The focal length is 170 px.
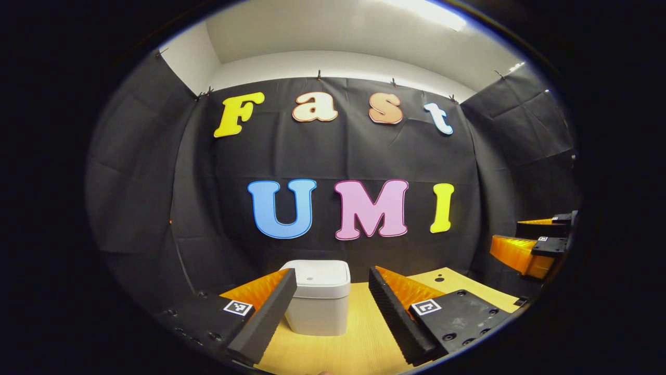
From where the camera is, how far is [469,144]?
0.795 metres

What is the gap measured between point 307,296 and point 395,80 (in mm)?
1340

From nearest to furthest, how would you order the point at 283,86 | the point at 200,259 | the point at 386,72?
the point at 200,259
the point at 283,86
the point at 386,72

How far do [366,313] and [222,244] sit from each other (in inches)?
31.95

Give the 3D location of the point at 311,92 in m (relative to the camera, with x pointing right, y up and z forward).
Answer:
(-0.118, 0.623, 0.752)

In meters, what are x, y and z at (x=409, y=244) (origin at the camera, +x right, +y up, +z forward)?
(0.404, -0.311, 0.777)

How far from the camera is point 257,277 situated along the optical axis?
0.766 m

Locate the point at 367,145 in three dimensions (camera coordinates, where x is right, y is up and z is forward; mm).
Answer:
(165, 259, 764)

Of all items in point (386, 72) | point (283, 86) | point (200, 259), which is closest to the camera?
point (200, 259)

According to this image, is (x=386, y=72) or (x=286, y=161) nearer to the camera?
(x=286, y=161)

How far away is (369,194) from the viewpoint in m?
0.756

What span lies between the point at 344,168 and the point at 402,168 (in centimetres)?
29.0

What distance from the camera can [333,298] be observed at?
323mm

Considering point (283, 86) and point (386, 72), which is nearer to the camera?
point (283, 86)

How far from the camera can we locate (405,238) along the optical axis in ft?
2.535

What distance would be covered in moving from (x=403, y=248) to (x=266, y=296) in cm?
84.5

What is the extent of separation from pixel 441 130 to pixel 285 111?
2.974 ft

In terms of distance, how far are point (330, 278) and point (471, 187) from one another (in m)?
1.019

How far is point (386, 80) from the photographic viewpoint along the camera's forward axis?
824 millimetres

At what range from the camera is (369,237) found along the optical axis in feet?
2.507

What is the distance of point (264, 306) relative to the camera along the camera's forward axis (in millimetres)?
73

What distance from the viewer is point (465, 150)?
2.601 feet
